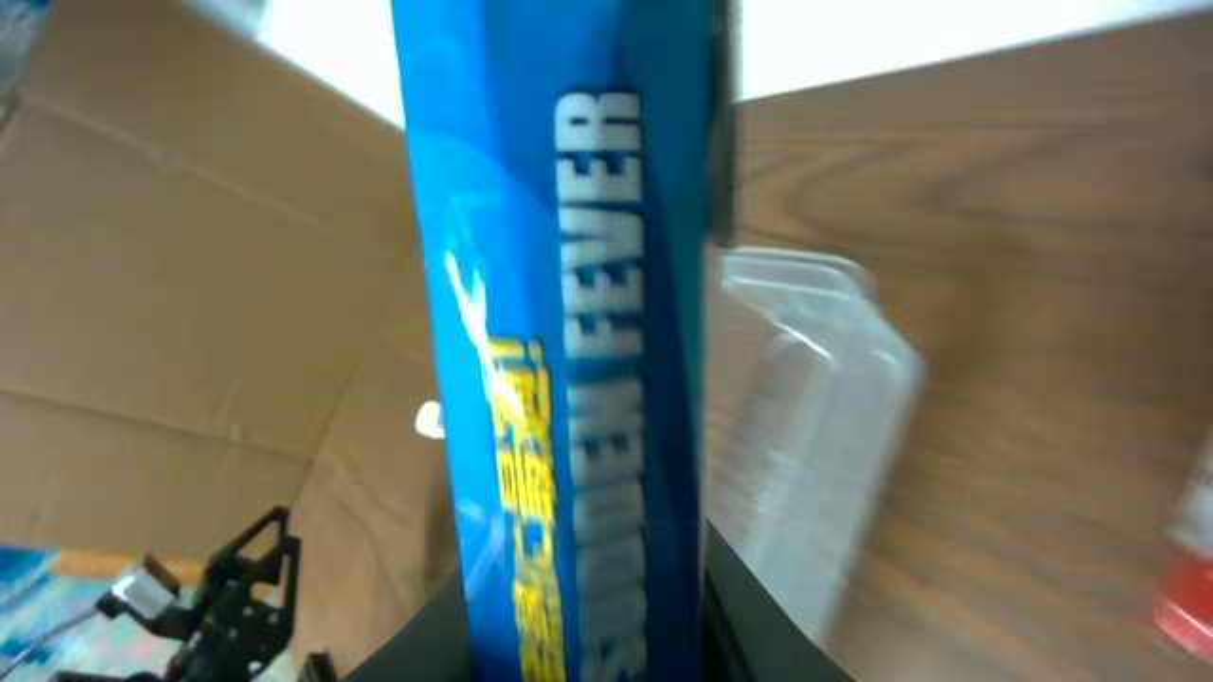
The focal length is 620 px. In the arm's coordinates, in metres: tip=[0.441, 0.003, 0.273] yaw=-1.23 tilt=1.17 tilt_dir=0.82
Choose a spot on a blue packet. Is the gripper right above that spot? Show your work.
Blue packet: at (561, 93)
Spot straight below the gripper: (1087, 651)
Error right in the image ≈ 0.047 m, after correcting for the viewing angle (in raw pixels, the point is left of the landing spot)
Error up in the image ≈ 0.025 m
Image right, in the arm's axes = (cos(yaw), sin(yaw)) = (cos(-1.23), sin(-1.23)) = (0.334, -0.942)
Image up, in the arm's axes = (-sin(yaw), cos(yaw)) = (0.942, 0.334)
Move = error right · image right + error up · image up = 0.047 · (0.334, -0.942) + 0.025 · (0.942, 0.334) = (0.039, -0.036) m
New position = tip + move = (0.441, 0.003) + (0.039, -0.036) = (0.480, -0.033) m
Length of the move = √(0.039² + (-0.036)²) = 0.053 m
Lined up (within 0.02 m)? 0.053 ≥ 0.02, so no
